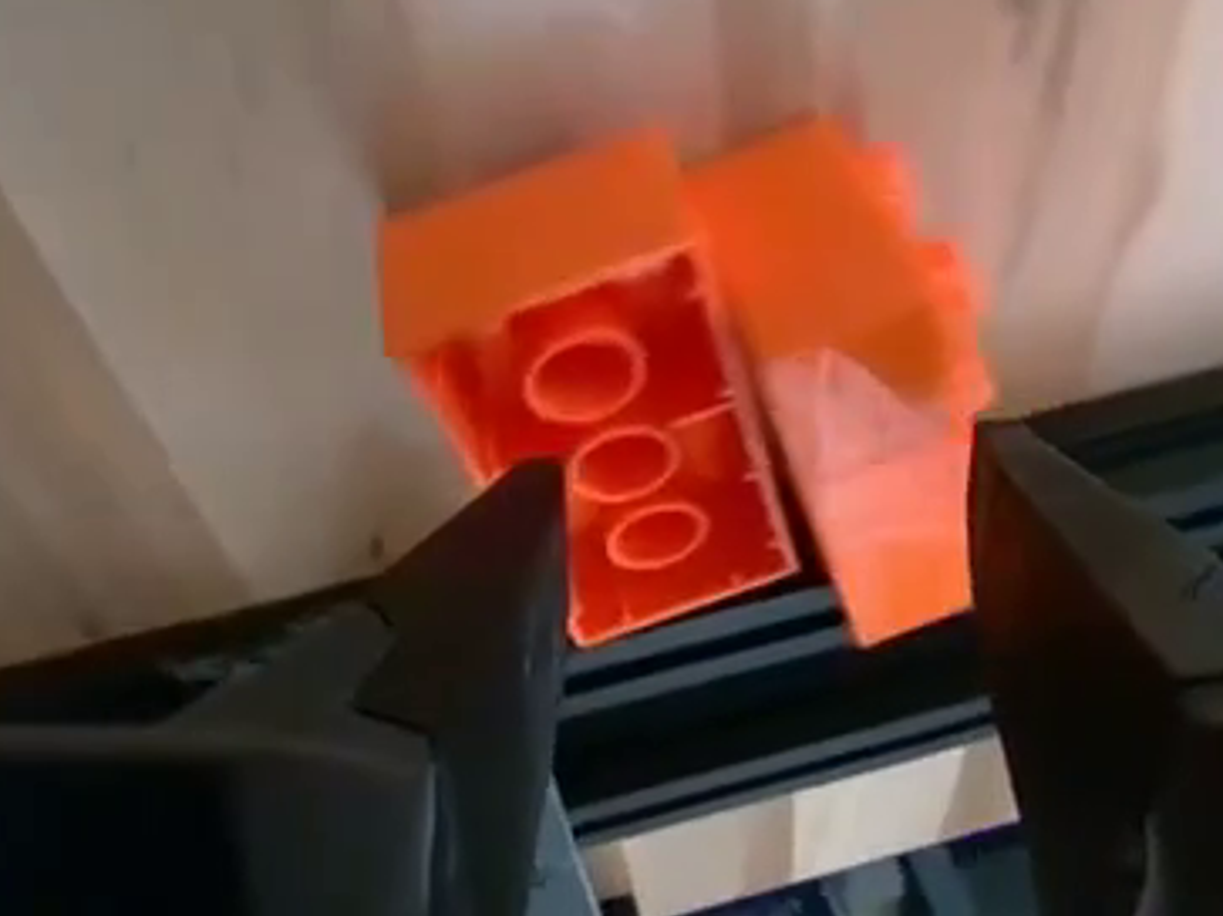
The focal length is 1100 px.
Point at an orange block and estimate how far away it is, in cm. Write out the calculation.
Position in the image: (550, 318)
Edge pixels: (456, 443), (730, 348)
Span in pixels = √((730 − 456)² + (443 − 348)²) = 290 px
Real span ≈ 3.0 cm
Depth = focal length × real span ÷ span in pixels = 1100 × 3.0 ÷ 290 = 11.4 cm
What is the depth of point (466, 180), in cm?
11.8
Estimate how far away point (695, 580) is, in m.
0.14
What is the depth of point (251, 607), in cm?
16.1
